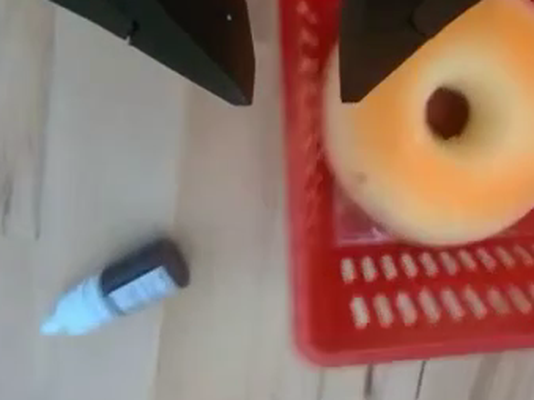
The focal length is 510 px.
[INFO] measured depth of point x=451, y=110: 15.8 cm
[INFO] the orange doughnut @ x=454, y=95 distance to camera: 15.6 cm
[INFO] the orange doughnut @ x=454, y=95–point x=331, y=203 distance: 5.5 cm
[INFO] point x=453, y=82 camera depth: 14.7 cm
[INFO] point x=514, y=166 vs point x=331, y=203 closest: point x=514, y=166
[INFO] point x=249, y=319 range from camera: 19.5 cm
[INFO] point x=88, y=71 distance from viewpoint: 17.5 cm
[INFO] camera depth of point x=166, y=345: 19.8 cm
